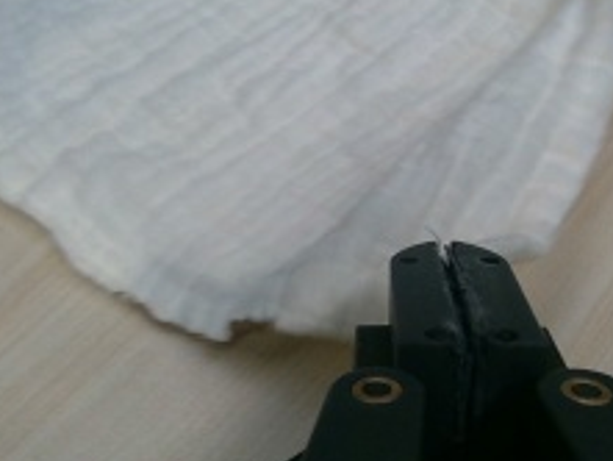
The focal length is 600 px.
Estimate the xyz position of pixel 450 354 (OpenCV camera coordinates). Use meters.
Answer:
(0.019, 0.016, 0.076)

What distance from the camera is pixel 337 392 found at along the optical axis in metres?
0.07

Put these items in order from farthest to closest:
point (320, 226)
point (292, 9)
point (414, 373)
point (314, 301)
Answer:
point (292, 9)
point (320, 226)
point (314, 301)
point (414, 373)

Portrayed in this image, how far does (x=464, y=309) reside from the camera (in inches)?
3.38

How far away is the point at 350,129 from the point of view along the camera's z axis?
0.592 ft

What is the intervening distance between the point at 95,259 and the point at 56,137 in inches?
1.77

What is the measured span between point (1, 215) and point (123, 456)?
7.9 cm

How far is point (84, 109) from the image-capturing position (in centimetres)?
19.5

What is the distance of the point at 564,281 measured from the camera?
0.15m

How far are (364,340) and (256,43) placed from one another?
0.14 m

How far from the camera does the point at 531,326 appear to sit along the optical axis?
0.255ft

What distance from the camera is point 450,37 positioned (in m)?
0.20

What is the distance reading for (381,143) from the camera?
177mm

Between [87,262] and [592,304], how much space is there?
133 mm

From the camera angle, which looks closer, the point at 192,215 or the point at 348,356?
the point at 348,356

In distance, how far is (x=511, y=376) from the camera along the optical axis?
74 mm

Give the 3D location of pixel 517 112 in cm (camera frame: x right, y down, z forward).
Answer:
(5.9, -3.3, 16.2)

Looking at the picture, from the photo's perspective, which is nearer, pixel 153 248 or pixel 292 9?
pixel 153 248

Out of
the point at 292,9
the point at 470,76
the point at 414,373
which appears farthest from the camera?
the point at 292,9

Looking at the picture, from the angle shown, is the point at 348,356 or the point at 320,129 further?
the point at 320,129

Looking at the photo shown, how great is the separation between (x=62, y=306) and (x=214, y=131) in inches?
2.52

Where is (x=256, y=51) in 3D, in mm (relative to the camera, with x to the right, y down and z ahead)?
(-15, -57, 200)

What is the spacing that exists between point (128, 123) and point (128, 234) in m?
0.04
